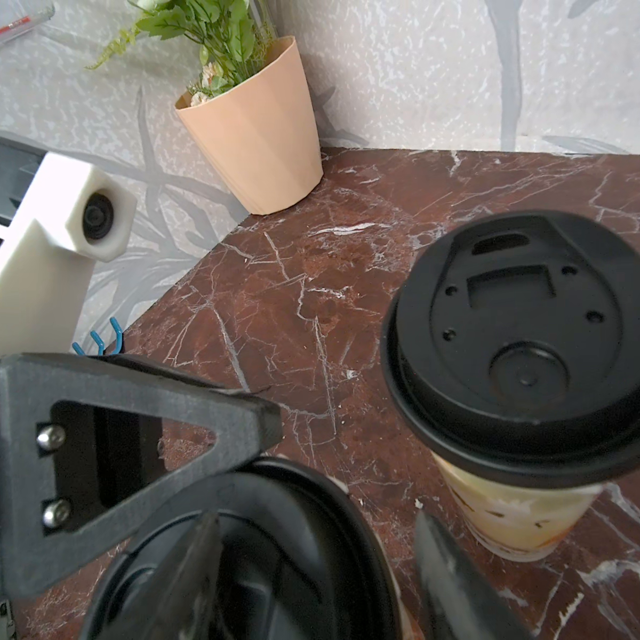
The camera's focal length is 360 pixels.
| in-plane offset from the gripper axis to the black lid at <541, 356> (cm) | right 6, up 3 |
| camera range to the black lid at <541, 356> (cm) | 10 |
